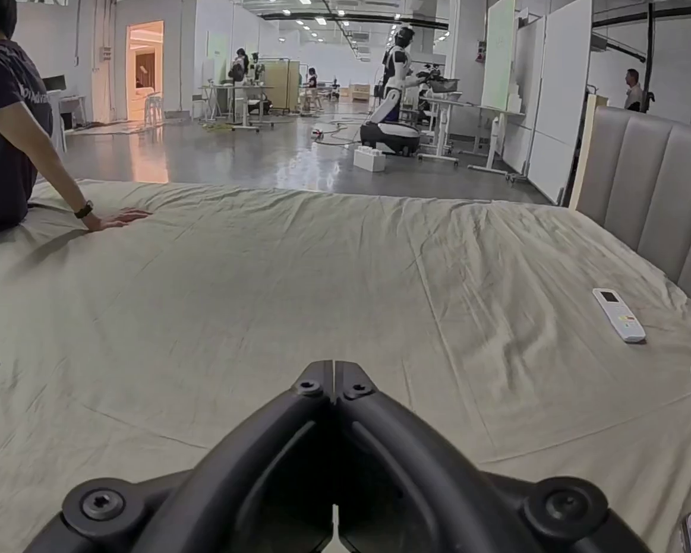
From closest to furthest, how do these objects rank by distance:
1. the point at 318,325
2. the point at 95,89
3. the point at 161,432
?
the point at 161,432 < the point at 318,325 < the point at 95,89

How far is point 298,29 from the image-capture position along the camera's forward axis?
215.29 inches

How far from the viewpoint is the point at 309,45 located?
5568 millimetres

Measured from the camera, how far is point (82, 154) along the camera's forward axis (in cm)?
356.2

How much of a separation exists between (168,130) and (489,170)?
5.201m

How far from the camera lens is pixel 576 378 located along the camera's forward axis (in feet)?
1.194

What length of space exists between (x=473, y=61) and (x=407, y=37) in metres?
1.900

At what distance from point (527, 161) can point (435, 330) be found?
11.188 feet

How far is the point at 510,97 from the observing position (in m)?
3.031

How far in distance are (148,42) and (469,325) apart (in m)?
7.966

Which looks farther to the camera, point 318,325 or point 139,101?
point 139,101

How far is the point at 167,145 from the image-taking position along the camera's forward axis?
3.968 metres

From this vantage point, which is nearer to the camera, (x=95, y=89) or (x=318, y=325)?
(x=318, y=325)

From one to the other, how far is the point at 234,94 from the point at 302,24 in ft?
6.984

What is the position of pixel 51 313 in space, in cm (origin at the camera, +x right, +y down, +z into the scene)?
(-43.7, 7.6, 38.1)

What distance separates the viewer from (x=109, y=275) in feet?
1.609

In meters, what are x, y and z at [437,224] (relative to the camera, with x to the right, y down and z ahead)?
(0.219, -0.118, 0.775)

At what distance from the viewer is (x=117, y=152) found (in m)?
3.627

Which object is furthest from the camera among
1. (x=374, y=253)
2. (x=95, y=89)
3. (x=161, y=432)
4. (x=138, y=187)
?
(x=95, y=89)

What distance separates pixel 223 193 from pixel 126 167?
10.477 feet

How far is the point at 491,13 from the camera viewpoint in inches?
124.19

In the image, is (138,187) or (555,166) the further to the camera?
(555,166)

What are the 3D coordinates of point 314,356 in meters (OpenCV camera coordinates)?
(-0.036, 0.096, 0.400)
